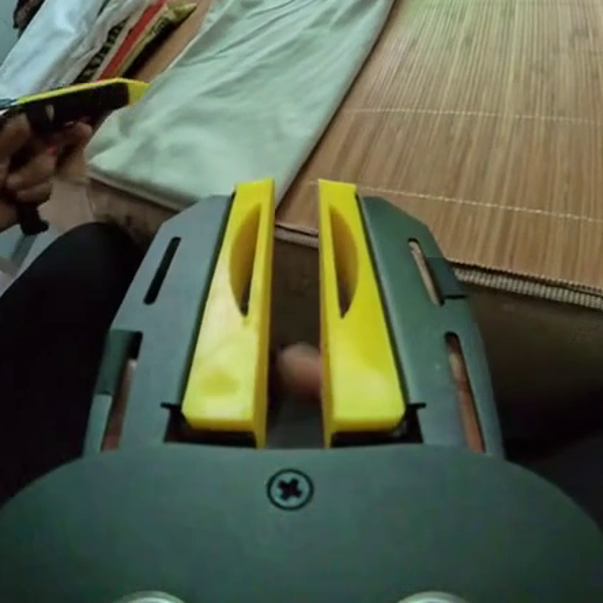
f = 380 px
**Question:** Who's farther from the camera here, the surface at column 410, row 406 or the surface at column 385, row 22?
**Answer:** the surface at column 385, row 22

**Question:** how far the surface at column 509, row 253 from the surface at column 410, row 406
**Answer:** 15.3 cm

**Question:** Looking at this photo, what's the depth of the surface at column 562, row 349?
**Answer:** 17.5 cm

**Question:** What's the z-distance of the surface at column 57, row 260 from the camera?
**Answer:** 35.7 cm

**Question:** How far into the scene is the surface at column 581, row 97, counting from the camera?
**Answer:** 18.4 cm

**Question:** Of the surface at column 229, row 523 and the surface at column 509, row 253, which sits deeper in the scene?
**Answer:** the surface at column 509, row 253

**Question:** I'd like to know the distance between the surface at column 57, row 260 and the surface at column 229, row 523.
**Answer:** 40.2 cm

